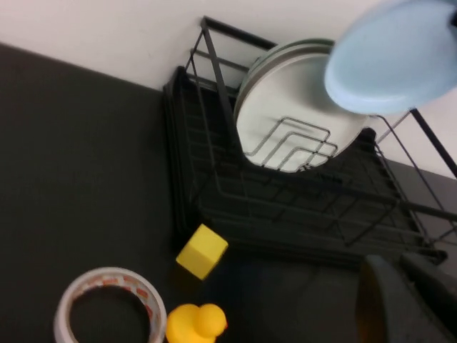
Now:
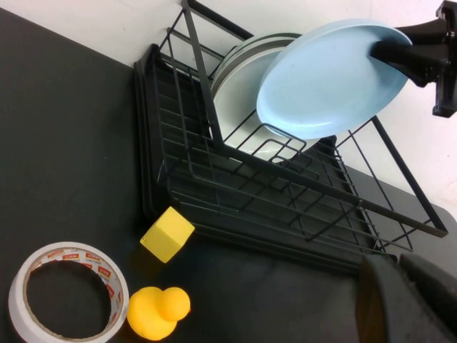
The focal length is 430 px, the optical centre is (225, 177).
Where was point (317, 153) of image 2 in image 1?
[355, 153]
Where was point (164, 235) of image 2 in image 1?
[198, 253]
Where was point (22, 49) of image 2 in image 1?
[56, 88]
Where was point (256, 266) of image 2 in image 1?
[295, 275]
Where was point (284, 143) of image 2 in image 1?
[313, 150]
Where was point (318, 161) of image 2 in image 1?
[356, 161]
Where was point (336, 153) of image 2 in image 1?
[377, 150]
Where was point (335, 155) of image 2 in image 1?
[376, 151]
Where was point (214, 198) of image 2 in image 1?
[247, 210]
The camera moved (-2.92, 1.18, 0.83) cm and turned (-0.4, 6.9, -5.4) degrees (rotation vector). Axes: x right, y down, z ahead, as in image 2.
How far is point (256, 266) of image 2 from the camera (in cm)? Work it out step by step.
In image 1: (295, 275)
Lens distortion: small
Corrected for the turn = (295, 275) rotated by (0.4, -6.9, 5.4) degrees = (233, 274)
Parallax in x = 233 − 256 = -23 px
Pixels from centre = 233 − 225 = 8 px
Depth = (focal length × move right − pixels from centre × move ahead) / parallax = (430 × (-2.92) − 8 × 0.83) / (-23) = (-1255.6 − 6.64) / (-23) = -1262.24 / (-23) = 54.9 cm
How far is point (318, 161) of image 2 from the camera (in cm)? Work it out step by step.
In image 1: (356, 161)
Lens distortion: small
Corrected for the turn = (356, 161) rotated by (0.4, -6.9, 5.4) degrees = (302, 168)
Parallax in x = 302 − 318 = -16 px
Pixels from centre = 302 − 225 = 77 px
Depth = (focal length × move right − pixels from centre × move ahead) / parallax = (430 × (-2.92) − 77 × 0.83) / (-16) = (-1255.6 − 63.91) / (-16) = -1319.51 / (-16) = 82.5 cm
